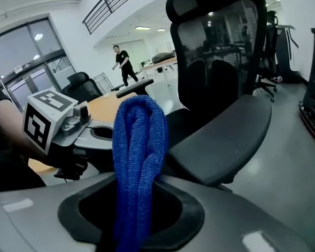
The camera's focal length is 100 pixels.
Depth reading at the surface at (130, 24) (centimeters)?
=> 296
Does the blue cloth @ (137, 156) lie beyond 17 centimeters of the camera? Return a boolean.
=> false
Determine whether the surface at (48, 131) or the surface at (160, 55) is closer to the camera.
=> surface at (48, 131)
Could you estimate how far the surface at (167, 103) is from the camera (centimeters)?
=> 211
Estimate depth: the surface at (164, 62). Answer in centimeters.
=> 169
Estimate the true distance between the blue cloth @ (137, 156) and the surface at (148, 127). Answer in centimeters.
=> 3
